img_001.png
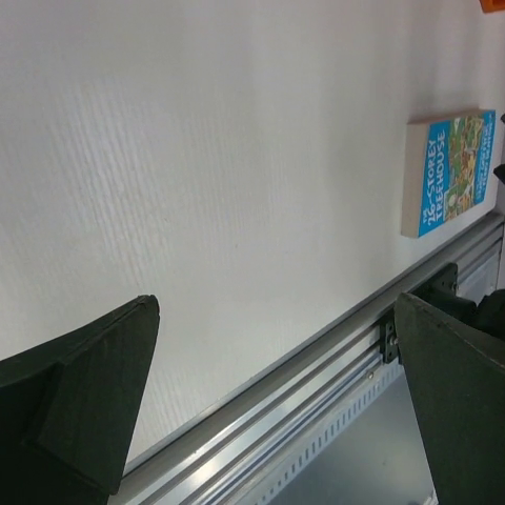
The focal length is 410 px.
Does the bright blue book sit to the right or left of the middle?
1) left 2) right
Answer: 2) right
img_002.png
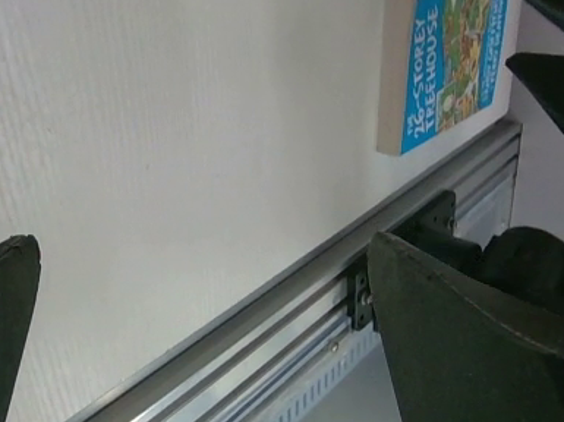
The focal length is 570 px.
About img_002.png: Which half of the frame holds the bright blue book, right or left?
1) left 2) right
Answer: 2) right
